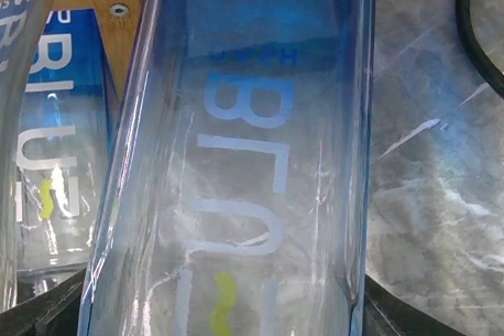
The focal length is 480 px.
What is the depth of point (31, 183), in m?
0.217
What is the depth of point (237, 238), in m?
0.103
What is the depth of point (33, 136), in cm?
21.9
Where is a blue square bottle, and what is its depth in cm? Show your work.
Location: (254, 166)
Endpoints: (103, 203), (365, 214)
Apparent span = √((365 − 103)² + (214 − 203)²) = 262 px
Actual span ≈ 6.0 cm
Depth = focal length × actual span / apparent span = 480 × 6.0 / 262 = 11.0 cm
